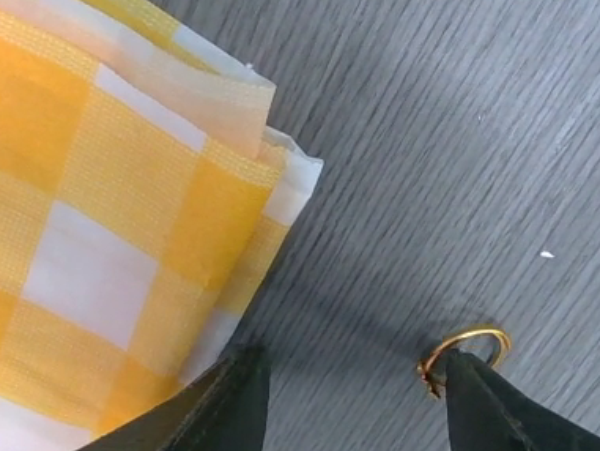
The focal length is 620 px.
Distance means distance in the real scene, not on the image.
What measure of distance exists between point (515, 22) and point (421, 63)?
0.020 meters

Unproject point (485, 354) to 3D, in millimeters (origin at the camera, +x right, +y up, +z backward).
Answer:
(46, -32, -148)

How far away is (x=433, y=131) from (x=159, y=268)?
2.54 inches

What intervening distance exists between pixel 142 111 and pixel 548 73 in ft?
0.268

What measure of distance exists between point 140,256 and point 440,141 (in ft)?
0.221

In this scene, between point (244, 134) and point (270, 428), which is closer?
point (244, 134)

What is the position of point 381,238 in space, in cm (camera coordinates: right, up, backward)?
(1.9, -0.3, -14.0)

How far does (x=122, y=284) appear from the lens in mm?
136

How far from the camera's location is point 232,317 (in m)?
0.142

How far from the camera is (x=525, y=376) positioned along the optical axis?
0.491 ft

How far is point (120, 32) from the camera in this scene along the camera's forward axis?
12.5cm

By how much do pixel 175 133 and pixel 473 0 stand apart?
6.3 centimetres

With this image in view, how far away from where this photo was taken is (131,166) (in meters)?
0.128

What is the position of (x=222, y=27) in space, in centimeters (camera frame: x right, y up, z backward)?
(-1.5, 3.9, -12.8)

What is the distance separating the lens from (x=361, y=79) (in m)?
0.129

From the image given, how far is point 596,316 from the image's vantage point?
0.143 meters

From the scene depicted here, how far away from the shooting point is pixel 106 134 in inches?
5.03

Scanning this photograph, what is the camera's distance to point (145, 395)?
0.146 m

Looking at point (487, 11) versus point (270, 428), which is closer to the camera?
point (487, 11)

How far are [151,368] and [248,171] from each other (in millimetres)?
55
